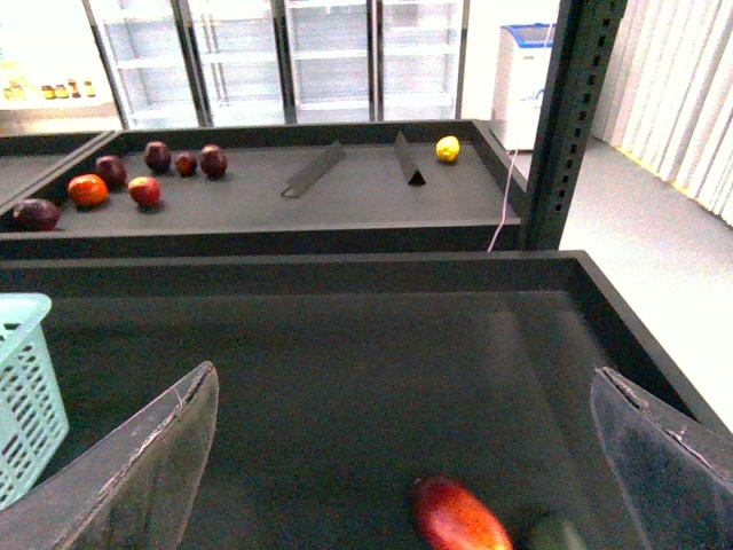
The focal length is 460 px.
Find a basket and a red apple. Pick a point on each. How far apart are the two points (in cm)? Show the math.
Basket: at (34, 424), depth ~ 50.0 cm
Red apple: at (143, 188), depth ~ 113.6 cm
Gap in the image plane ~ 43.5 cm
Depth gap = 113.6 - 50.0 = 63.6 cm
Straight-line distance = sqrt(gap in the image plane**2 + depth gap**2) = sqrt(43.5**2 + 63.6**2) = 77.1 cm
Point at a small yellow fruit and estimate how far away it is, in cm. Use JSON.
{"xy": [449, 148], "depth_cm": 132.1}
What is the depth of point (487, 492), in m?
0.48
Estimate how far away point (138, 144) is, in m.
1.50
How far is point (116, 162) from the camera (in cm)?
126.0
